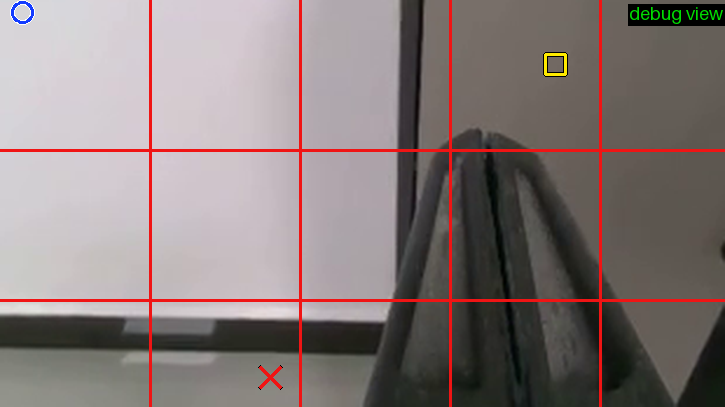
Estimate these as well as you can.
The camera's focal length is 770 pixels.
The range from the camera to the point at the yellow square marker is 33.5 cm.
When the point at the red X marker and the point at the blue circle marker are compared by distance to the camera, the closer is the point at the blue circle marker.
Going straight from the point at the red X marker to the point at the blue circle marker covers 43.9 cm.
